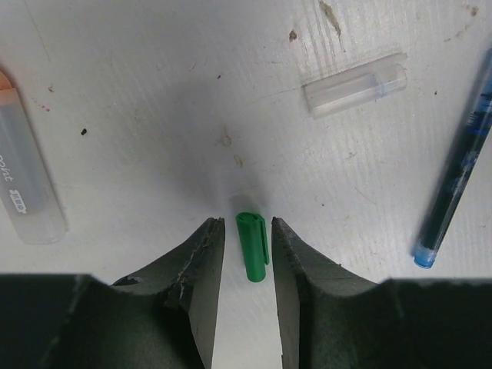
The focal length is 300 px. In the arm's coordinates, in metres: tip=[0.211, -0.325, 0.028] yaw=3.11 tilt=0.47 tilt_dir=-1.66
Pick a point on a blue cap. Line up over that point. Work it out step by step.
Blue cap: at (424, 257)
Spot straight below the gripper: (246, 216)
Offset right in the image ≈ 0.098 m
Offset up in the image ≈ -0.025 m
Image right, in the arm's axes = (cos(yaw), sin(yaw)) = (cos(3.11), sin(3.11)) = (-1.000, 0.032)
Image up, in the arm's axes = (-sin(yaw), cos(yaw)) = (-0.032, -1.000)
Move = offset right * image right + offset up * image up = 0.098 * (-1.000, 0.032) + (-0.025) * (-0.032, -1.000) = (-0.097, 0.028) m
New position = tip + move = (0.211, -0.325) + (-0.097, 0.028) = (0.114, -0.297) m
Distance to move = sqrt((-0.097)^2 + 0.028^2) = 0.101 m
Lined up before the move (within 0.02 m)? 0.101 >= 0.02, so no
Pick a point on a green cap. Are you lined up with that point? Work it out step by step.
Green cap: at (251, 230)
Spot straight below the gripper: (246, 216)
Offset right in the image ≈ 0.003 m
Offset up in the image ≈ -0.007 m
Image right, in the arm's axes = (cos(yaw), sin(yaw)) = (cos(3.11), sin(3.11)) = (-1.000, 0.032)
Image up, in the arm's axes = (-sin(yaw), cos(yaw)) = (-0.032, -1.000)
Move = offset right * image right + offset up * image up = 0.003 * (-1.000, 0.032) + (-0.007) * (-0.032, -1.000) = (-0.003, 0.007) m
New position = tip + move = (0.211, -0.325) + (-0.003, 0.007) = (0.208, -0.318) m
Distance to move = sqrt((-0.003)^2 + 0.007^2) = 0.008 m
Lined up (within 0.02 m)? 0.008 < 0.02, so yes
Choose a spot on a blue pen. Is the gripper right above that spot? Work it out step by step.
Blue pen: at (472, 138)
Spot straight below the gripper: (246, 216)
Offset right in the image ≈ 0.103 m
Offset up in the image ≈ 0.042 m
Image right, in the arm's axes = (cos(yaw), sin(yaw)) = (cos(3.11), sin(3.11)) = (-1.000, 0.032)
Image up, in the arm's axes = (-sin(yaw), cos(yaw)) = (-0.032, -1.000)
Move = offset right * image right + offset up * image up = 0.103 * (-1.000, 0.032) + 0.042 * (-0.032, -1.000) = (-0.104, -0.039) m
New position = tip + move = (0.211, -0.325) + (-0.104, -0.039) = (0.107, -0.364) m
Distance to move = sqrt((-0.104)^2 + (-0.039)^2) = 0.111 m
Lined up (within 0.02 m)? 0.111 >= 0.02, so no
